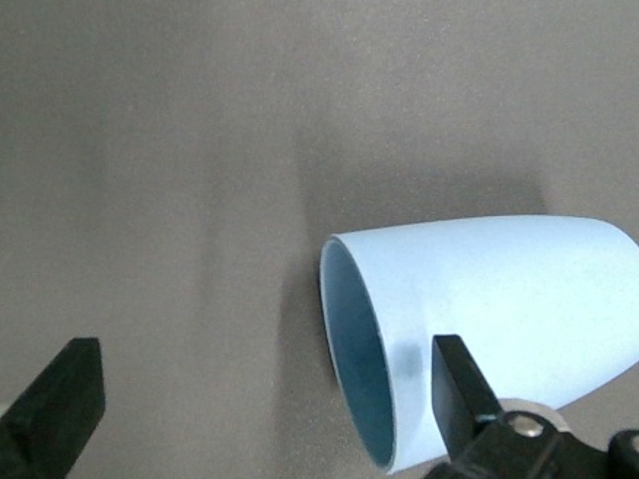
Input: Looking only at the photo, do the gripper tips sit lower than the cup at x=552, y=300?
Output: yes
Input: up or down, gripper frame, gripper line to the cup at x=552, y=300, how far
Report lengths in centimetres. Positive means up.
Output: 1.7
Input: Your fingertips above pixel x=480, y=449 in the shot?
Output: yes
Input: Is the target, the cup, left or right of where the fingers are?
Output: right
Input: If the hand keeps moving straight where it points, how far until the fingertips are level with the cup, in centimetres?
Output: 1.3
